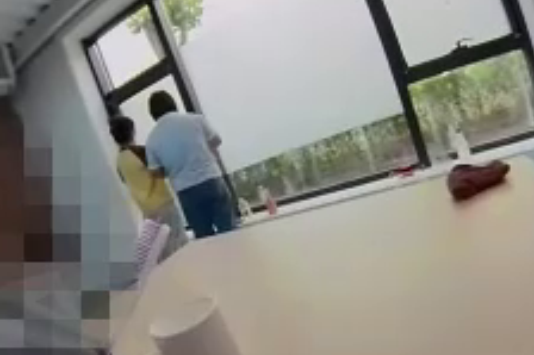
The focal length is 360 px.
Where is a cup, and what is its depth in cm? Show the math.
Location: (196, 353)
Opposite edges: (152, 352), (232, 338)
Size in the image = sqrt((232 - 152)^2 + (352 - 338)^2) = 81 px
Actual size: about 8.7 cm
Depth = focal length * actual size / size in the image = 360 * 8.7 / 81 = 38.7 cm
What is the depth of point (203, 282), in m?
0.750
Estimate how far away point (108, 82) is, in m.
3.283
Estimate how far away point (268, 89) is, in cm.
276.3
